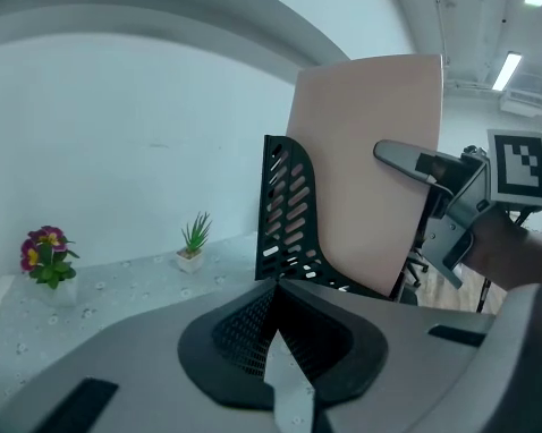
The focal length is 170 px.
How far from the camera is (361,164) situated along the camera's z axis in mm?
199

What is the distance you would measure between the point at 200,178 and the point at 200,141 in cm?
10.8

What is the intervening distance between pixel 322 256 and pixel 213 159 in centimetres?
40.6

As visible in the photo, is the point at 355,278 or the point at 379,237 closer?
the point at 379,237

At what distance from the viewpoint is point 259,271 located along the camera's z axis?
36.7 cm

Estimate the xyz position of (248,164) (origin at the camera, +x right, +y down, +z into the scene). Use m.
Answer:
(-0.076, -0.174, 0.559)

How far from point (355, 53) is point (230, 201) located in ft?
2.743

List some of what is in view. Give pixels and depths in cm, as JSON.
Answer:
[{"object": "folder", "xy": [367, 175], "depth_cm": 19.5}, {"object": "file holder", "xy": [281, 213], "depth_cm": 29.2}]

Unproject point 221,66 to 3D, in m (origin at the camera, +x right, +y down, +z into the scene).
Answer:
(-0.154, -0.445, 0.388)

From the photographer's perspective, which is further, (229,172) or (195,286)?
(229,172)

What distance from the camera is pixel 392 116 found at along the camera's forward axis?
0.159 meters

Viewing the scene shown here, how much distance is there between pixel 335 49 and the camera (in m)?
0.450

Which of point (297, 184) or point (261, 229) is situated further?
point (261, 229)

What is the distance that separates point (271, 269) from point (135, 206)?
374mm

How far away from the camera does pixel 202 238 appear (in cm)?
39.9

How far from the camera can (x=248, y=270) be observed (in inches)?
16.77

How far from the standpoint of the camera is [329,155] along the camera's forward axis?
22.7cm

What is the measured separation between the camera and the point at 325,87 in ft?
0.702
